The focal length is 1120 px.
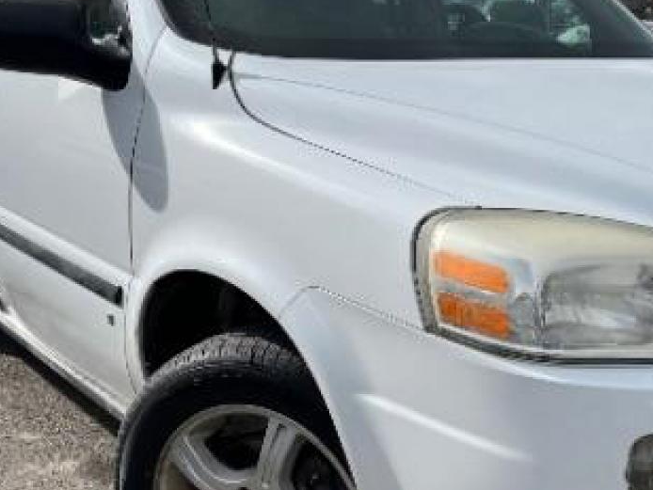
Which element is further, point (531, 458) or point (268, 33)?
point (268, 33)

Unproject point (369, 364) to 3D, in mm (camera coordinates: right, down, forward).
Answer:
(75, 206, 1935)

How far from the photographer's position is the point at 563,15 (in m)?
3.27

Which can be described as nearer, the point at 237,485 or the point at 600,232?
the point at 600,232

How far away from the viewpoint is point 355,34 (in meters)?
2.78

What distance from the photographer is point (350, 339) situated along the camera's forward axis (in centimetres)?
197

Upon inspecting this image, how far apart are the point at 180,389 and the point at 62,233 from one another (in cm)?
80

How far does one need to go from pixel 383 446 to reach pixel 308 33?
3.83 feet

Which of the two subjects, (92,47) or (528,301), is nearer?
(528,301)

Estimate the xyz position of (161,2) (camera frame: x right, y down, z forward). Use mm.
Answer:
(-379, -565, 2680)

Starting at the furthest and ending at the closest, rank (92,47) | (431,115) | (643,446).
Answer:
(92,47) > (431,115) > (643,446)

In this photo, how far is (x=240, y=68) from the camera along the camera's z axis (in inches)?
97.7

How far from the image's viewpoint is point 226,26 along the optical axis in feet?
8.72

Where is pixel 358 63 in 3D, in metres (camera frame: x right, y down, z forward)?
(0.08, -0.42, 2.59)

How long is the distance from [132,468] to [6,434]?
1483mm

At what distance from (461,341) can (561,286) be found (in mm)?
184

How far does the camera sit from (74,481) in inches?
135

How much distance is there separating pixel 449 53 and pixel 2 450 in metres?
1.96

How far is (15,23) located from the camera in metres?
2.55

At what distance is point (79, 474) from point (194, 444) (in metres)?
1.18

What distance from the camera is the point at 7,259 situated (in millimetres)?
3362

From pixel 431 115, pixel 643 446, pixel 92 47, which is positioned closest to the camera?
pixel 643 446

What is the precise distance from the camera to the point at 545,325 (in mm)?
1755
